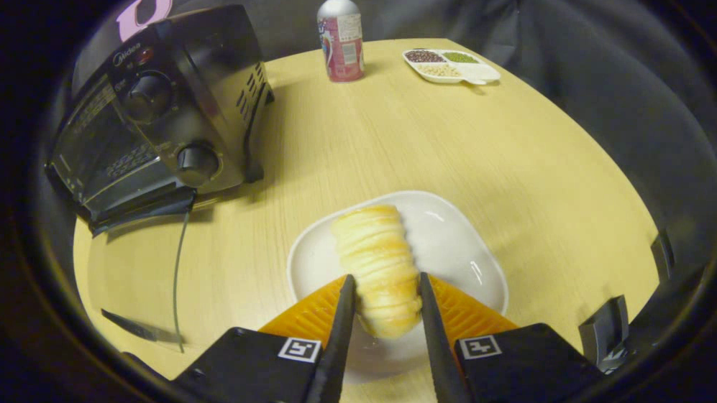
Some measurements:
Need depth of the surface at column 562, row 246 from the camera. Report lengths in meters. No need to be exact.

about 0.16m

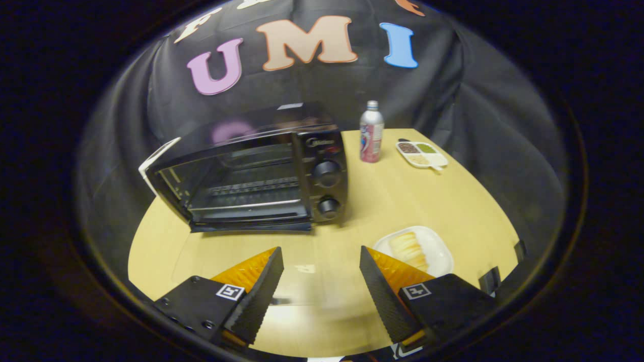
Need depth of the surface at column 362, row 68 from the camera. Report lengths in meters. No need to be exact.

about 0.52m

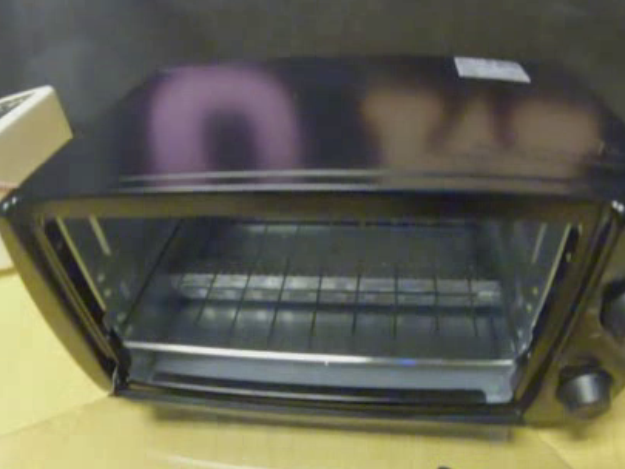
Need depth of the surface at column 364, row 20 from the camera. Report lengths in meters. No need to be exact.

about 0.65m

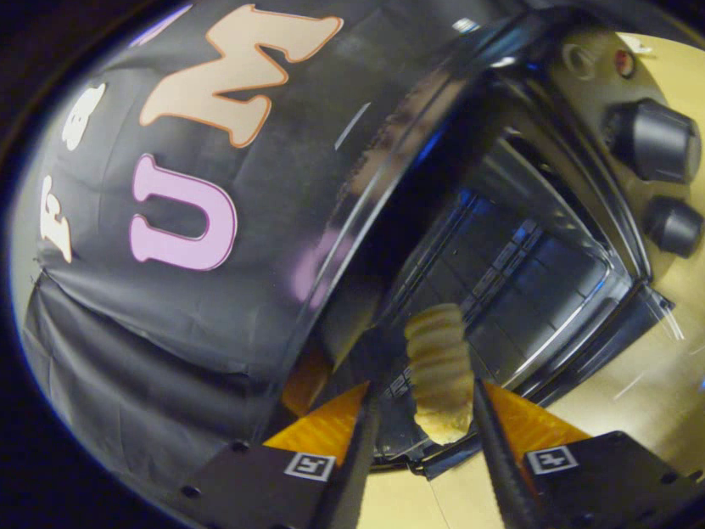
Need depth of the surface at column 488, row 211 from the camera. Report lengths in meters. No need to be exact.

about 0.25m

